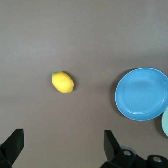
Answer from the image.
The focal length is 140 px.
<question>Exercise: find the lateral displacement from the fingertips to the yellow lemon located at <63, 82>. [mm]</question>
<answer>22 mm left.</answer>
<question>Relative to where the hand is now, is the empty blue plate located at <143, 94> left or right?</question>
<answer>Right.</answer>
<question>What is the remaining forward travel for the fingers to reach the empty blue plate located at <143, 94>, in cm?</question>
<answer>33.4 cm.</answer>
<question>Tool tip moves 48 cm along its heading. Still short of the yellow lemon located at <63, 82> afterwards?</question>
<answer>No.</answer>
